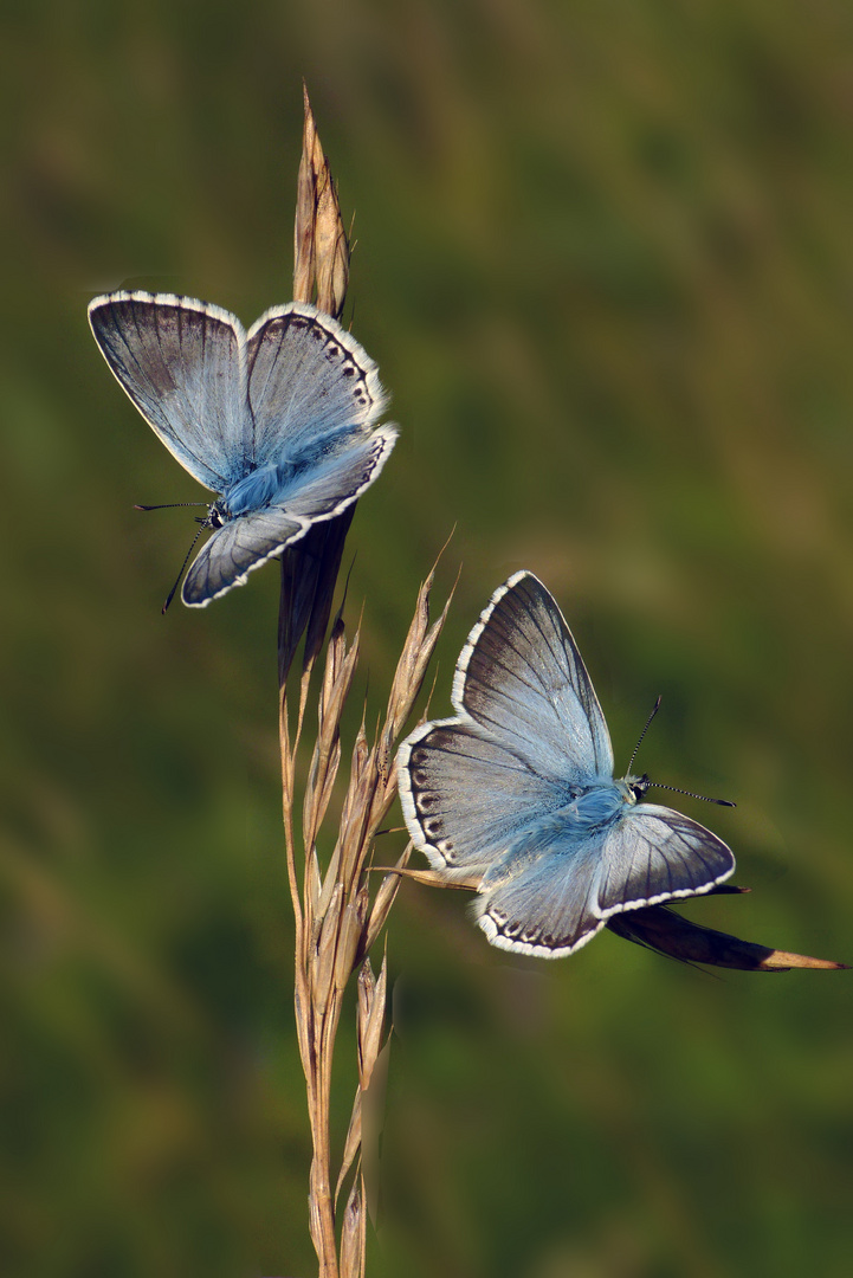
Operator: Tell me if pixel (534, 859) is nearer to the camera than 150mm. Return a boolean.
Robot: true
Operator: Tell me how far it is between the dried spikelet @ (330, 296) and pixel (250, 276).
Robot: approx. 51mm
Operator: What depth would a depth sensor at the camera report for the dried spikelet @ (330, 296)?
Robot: approx. 105mm
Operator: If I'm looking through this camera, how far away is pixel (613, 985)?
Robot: approx. 134mm
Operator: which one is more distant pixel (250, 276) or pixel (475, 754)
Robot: pixel (250, 276)
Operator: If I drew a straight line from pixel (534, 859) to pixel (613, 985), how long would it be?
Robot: approx. 29mm
